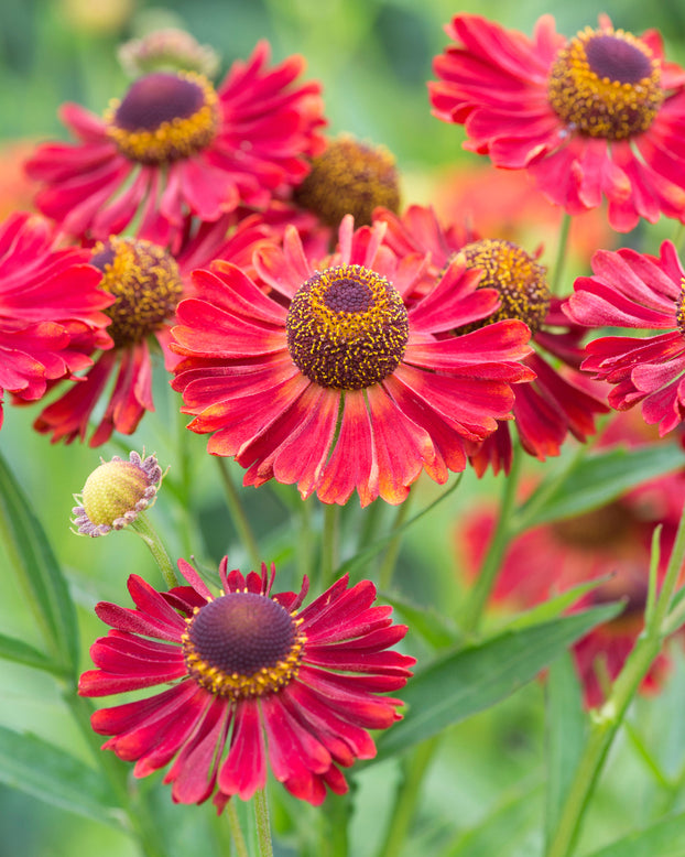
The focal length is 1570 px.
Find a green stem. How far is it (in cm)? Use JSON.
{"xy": [493, 551], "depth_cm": 28.2}
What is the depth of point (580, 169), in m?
0.266
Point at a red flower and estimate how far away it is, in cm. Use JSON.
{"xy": [345, 368], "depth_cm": 24.1}
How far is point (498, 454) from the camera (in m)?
0.248
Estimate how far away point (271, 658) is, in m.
0.220
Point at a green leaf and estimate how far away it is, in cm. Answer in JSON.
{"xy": [484, 676], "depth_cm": 25.8}
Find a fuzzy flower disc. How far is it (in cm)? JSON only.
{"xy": [347, 327], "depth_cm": 23.8}
